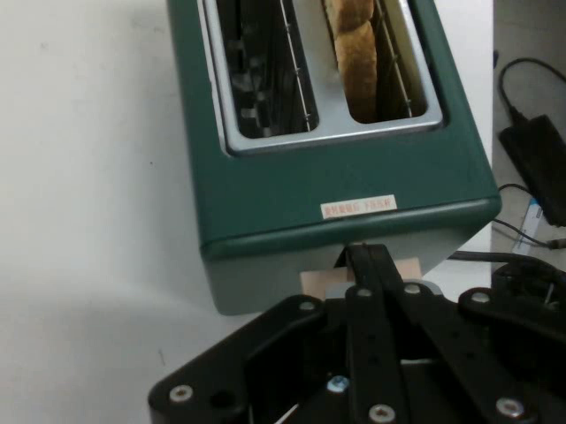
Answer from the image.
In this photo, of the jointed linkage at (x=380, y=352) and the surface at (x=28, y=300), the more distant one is the surface at (x=28, y=300).
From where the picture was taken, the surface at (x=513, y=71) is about 1095mm away.
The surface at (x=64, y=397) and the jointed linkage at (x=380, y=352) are 275mm apart.
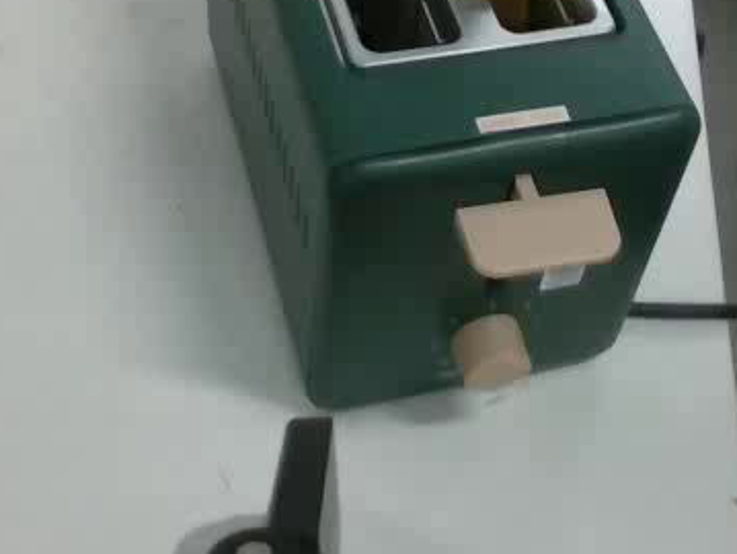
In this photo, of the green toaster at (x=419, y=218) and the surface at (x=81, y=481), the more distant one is the surface at (x=81, y=481).
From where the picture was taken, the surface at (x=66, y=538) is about 467mm away.
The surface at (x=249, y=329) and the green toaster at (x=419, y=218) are 154mm apart.
